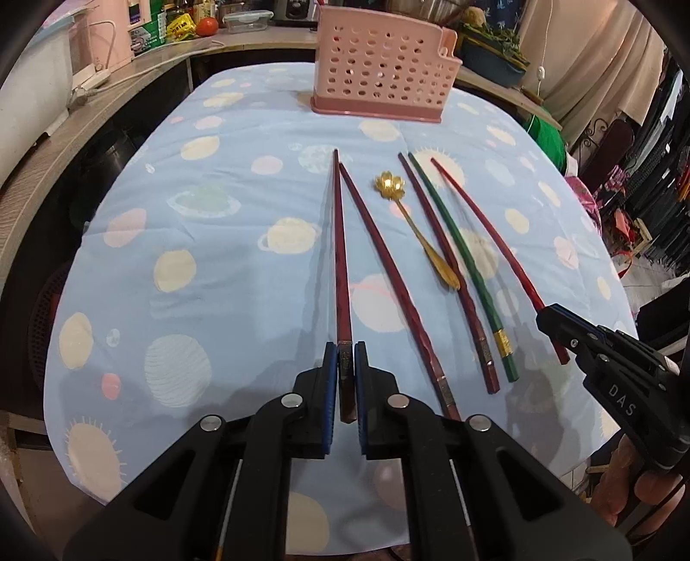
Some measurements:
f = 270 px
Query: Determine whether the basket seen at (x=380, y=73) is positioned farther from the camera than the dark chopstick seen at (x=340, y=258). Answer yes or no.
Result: yes
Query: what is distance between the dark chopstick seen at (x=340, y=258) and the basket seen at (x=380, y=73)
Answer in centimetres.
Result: roughly 24.7 cm
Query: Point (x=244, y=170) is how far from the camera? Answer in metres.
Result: roughly 0.215 m
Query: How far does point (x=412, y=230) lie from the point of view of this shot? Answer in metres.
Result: roughly 0.205 m
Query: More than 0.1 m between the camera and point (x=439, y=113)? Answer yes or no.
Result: yes
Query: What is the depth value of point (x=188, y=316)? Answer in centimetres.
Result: roughly 14.6 cm
